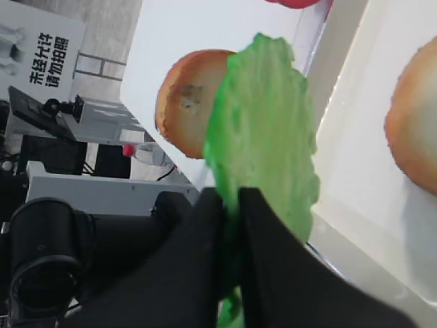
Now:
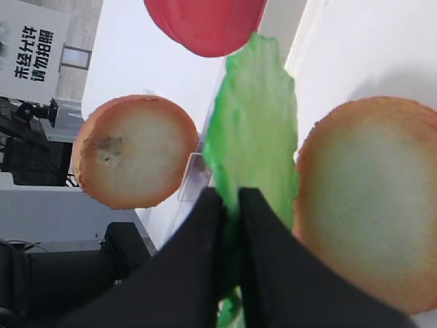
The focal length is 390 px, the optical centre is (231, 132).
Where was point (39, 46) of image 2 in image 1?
[54, 52]
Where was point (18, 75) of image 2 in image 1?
[32, 81]
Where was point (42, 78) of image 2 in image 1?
[56, 84]
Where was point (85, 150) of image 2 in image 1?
[171, 95]
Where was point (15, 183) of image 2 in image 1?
[47, 171]
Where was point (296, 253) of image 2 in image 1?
on the gripper
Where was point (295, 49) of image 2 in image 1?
[371, 0]
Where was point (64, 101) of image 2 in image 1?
[88, 98]
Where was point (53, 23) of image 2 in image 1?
[69, 31]
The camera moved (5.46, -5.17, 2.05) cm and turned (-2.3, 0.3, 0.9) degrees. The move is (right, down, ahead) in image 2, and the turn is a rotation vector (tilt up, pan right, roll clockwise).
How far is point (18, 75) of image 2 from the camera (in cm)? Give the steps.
Match in image 1: (32, 81)
Lens distortion: small
With the camera's turn undone = (32, 81) rotated by (2.3, -0.3, -0.9) degrees = (27, 68)
Parallax in x = 27 - 18 = 9 px, too small to triangulate
Estimated depth: about 260.7 cm
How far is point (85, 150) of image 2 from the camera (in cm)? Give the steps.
Match in image 1: (171, 95)
Lens distortion: small
With the camera's turn undone = (171, 95) rotated by (2.3, -0.3, -0.9) degrees = (168, 80)
Parallax in x = 168 - 85 = 83 px
Pixels from centre = 168 - 231 = -63 px
Depth = (focal length * move right - pixels from centre * move ahead) / parallax = (390 * 5.46 - (-63) * 2.05) / 83 = (2129.4 - (-129.15)) / 83 = 2258.55 / 83 = 27.2 cm
